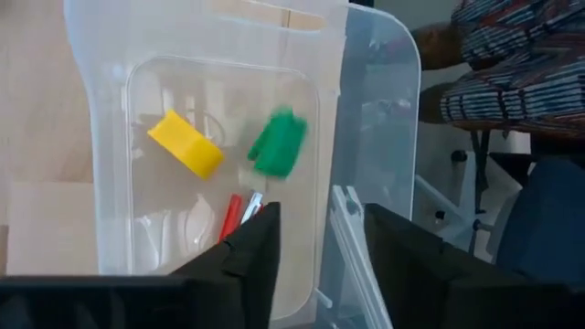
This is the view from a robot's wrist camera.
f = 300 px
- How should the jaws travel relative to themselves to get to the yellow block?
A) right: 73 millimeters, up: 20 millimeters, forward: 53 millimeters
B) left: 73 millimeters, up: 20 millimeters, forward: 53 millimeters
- B
